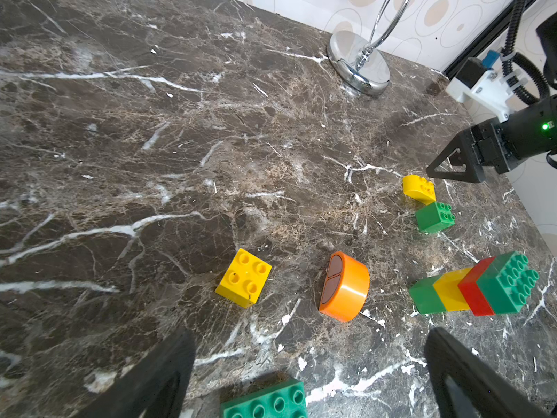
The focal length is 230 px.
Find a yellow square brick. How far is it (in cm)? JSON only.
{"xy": [243, 276], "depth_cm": 18.7}
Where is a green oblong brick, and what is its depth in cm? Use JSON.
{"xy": [266, 400], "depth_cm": 17.9}
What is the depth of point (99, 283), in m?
0.177
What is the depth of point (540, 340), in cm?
39.4
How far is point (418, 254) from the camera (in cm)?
34.5
